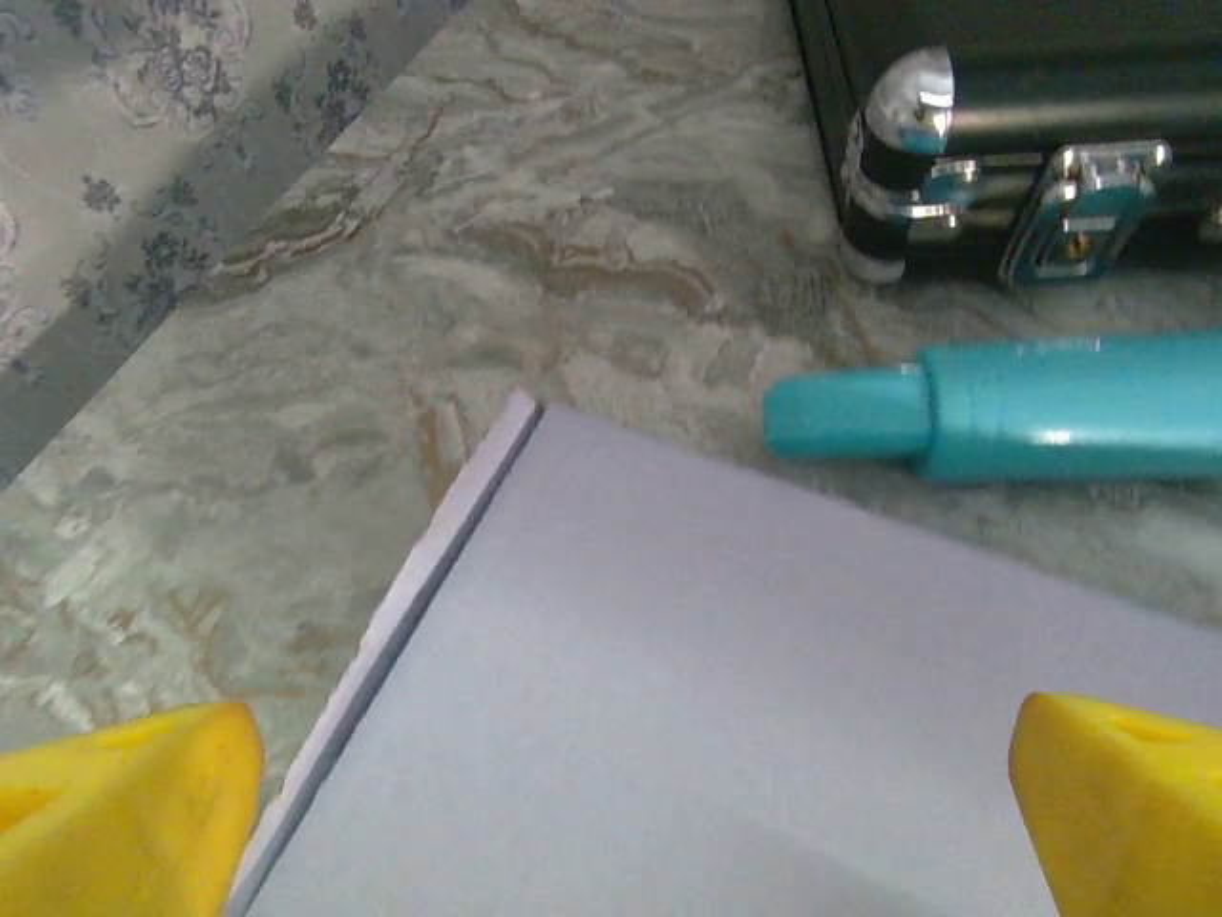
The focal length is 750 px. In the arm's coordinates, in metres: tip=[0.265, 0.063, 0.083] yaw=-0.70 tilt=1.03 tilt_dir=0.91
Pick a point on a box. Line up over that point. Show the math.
Box: pixel (659, 679)
Where the gripper would land: (648, 808)
Error right in the picture ≈ 0.002 m
Error up in the picture ≈ 0.024 m
Picture right, in the arm's axes = (cos(yaw), sin(yaw)) = (cos(-0.70), sin(-0.70)) = (0.765, -0.644)
Picture up, in the arm's axes = (-sin(yaw), cos(yaw)) = (0.644, 0.765)
Move = error right × picture right + error up × picture up = 0.002 × (0.765, -0.644) + 0.024 × (0.644, 0.765) = (0.017, 0.017) m
Target = tip + move = (0.265, 0.063) + (0.017, 0.017) = (0.282, 0.080) m
Length of the move = √(0.017² + 0.017²) = 0.024 m
Lined up before the move (within 0.02 m)? 0.024 ≥ 0.02, so no
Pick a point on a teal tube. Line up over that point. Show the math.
Teal tube: pixel (1079, 409)
Where the gripper would land: (648, 808)
Error right in the picture ≈ 0.094 m
Error up in the picture ≈ 0.075 m
Picture right, in the arm's axes = (cos(yaw), sin(yaw)) = (cos(-0.70), sin(-0.70)) = (0.765, -0.644)
Picture up, in the arm's axes = (-sin(yaw), cos(yaw)) = (0.644, 0.765)
Move = error right × picture right + error up × picture up = 0.094 × (0.765, -0.644) + 0.075 × (0.644, 0.765) = (0.120, -0.003) m
Target = tip + move = (0.265, 0.063) + (0.120, -0.003) = (0.385, 0.060) m
Length of the move = √(0.120² + (-0.003)²) = 0.120 m
Lined up before the move (within 0.02 m)? 0.120 ≥ 0.02, so no
